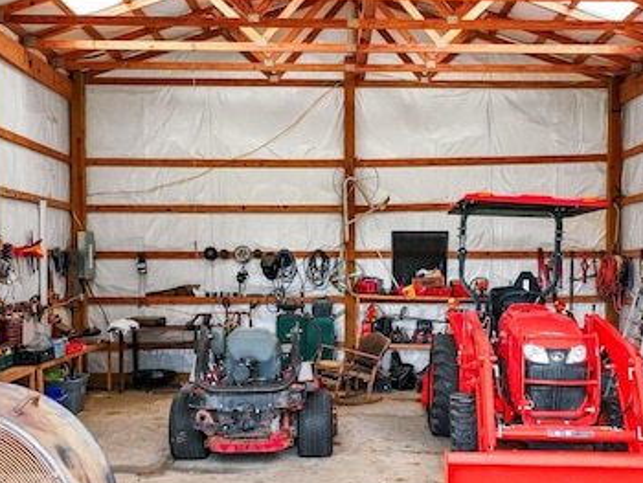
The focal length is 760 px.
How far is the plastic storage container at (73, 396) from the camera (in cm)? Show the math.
Edge pixels: (82, 372), (76, 415)
Physical size: about 40.7 cm
Size in pixels = sqrt((82 - 76)^2 + (415 - 372)^2) = 43 px
Depth = focal length * physical size / size in pixels = 760 * 40.7 / 43 = 719.3 cm
